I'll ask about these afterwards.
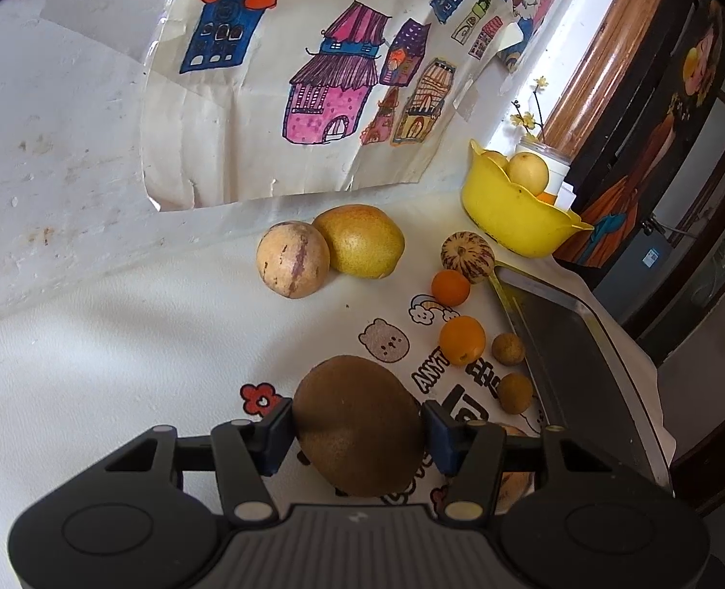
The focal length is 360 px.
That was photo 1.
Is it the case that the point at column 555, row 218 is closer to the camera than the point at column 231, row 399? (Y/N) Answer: N
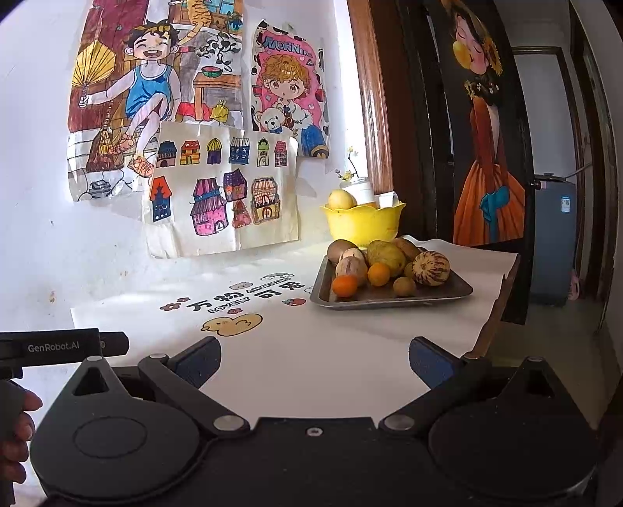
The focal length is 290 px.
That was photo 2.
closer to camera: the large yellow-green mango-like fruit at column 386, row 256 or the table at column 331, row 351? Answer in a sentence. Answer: I'd say the table.
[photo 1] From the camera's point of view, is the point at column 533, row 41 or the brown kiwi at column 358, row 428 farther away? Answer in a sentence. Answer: The point at column 533, row 41 is farther.
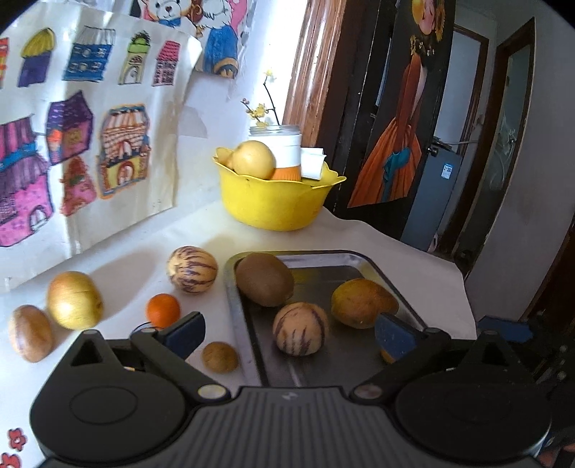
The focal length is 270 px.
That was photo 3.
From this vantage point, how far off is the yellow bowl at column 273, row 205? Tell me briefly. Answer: 36.7cm from the camera.
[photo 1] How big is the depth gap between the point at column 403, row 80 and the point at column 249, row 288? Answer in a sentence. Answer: The gap is 4.9cm.
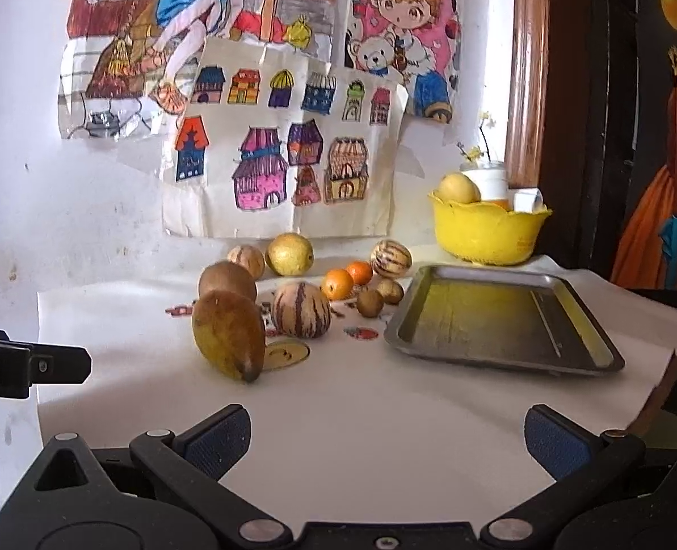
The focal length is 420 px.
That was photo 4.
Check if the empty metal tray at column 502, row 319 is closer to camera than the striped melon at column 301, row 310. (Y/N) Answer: N
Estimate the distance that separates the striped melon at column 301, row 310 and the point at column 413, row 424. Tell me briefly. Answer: Straight line: 14.1cm.
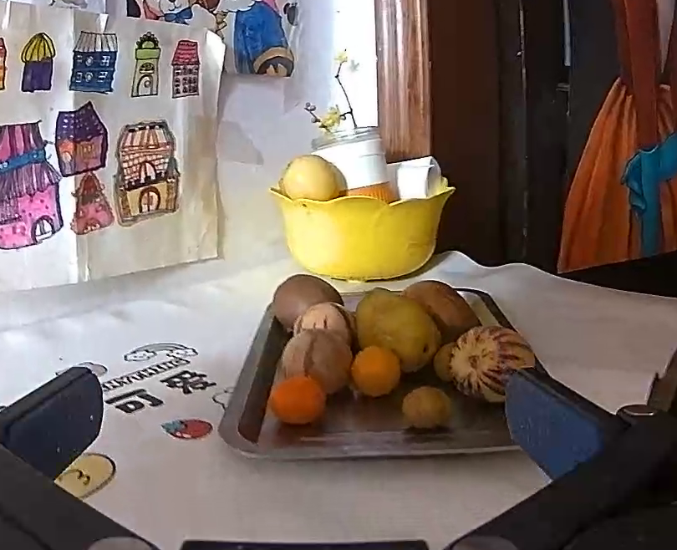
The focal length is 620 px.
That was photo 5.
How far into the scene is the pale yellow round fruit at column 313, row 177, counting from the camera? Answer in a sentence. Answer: The camera is 62.6cm from the pale yellow round fruit at column 313, row 177.
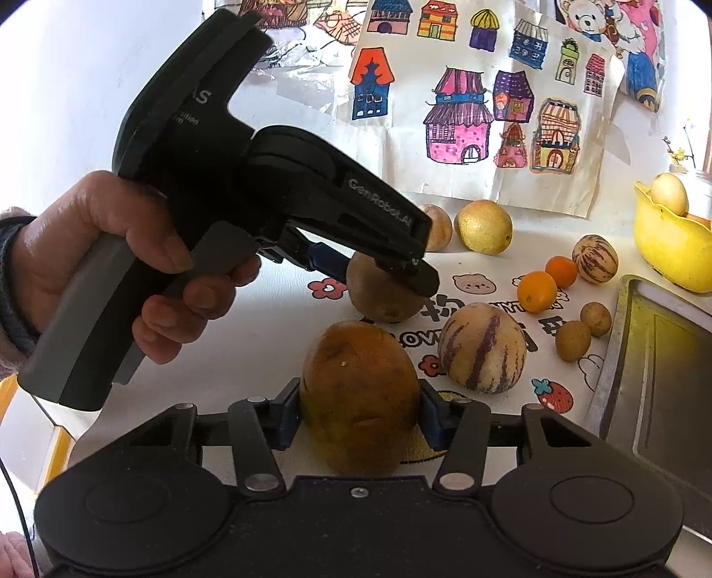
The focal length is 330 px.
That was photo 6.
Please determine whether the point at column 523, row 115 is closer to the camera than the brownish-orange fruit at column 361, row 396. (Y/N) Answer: N
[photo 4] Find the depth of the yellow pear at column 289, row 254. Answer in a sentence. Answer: That's 51.0cm.
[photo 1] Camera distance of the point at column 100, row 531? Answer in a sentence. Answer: The point at column 100, row 531 sits about 4.1cm away.
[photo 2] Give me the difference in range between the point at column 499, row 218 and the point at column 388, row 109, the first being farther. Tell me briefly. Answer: by 35.9cm
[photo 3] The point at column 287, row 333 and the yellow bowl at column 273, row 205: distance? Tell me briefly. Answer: Close to 20.3cm.
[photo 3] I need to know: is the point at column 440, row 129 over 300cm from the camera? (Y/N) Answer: N
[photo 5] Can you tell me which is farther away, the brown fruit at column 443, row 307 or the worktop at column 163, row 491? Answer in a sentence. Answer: That's the brown fruit.
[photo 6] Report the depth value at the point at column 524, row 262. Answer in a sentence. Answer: The point at column 524, row 262 sits about 31.5cm away.
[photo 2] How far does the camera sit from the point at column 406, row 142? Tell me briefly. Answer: 79.7cm, roughly.
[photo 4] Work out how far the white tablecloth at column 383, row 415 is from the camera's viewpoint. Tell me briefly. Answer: Roughly 24.9cm.
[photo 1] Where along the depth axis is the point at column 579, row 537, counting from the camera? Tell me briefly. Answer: Around 4.4cm.
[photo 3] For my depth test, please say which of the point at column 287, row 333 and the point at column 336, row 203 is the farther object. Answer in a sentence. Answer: That would be the point at column 336, row 203.
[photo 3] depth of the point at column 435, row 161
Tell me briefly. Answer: Roughly 147.4cm.
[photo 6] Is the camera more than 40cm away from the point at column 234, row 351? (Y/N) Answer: N
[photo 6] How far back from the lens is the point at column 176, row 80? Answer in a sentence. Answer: It's about 8.2cm away.
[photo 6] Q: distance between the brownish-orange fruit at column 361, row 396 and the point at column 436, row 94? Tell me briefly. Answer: About 31.9cm.
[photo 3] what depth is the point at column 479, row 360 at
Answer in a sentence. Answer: I'd estimate 6.2cm.
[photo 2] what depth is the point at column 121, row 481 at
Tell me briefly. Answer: Looks like 3.2cm.
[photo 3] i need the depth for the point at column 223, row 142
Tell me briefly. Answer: Depth: 43.7cm.
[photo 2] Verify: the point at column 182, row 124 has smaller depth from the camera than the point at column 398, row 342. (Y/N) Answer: N
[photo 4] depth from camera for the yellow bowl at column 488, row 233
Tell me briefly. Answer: Roughly 60.4cm.
